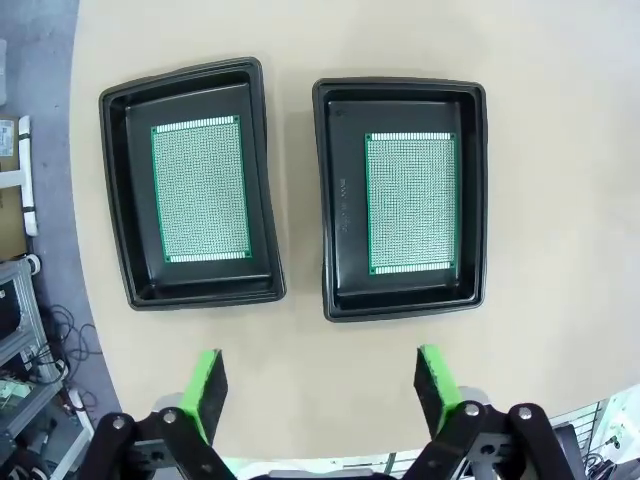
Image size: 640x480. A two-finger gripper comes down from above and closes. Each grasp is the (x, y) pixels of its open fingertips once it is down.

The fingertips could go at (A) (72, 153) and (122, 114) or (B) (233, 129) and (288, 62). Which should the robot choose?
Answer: B

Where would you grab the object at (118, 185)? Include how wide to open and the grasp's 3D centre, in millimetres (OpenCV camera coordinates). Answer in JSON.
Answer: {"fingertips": [[103, 208], [156, 199]], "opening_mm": 57, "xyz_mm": [-167, -36, 283]}

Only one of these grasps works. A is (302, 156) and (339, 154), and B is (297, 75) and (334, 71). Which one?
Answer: A

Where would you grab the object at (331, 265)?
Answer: [[439, 190], [497, 186]]

